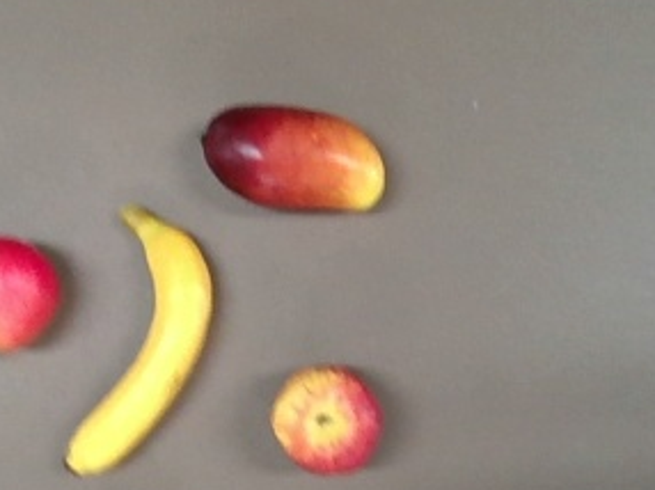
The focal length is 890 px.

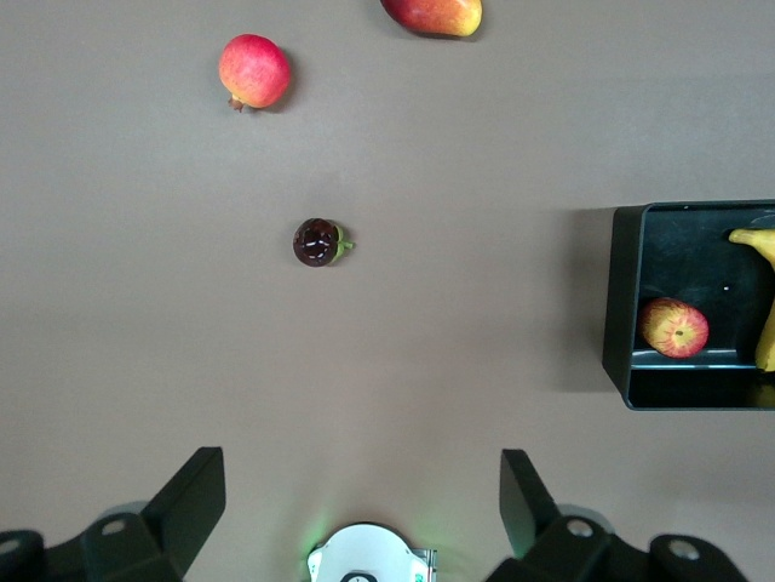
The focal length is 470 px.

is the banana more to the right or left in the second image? right
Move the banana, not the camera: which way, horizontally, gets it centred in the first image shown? right
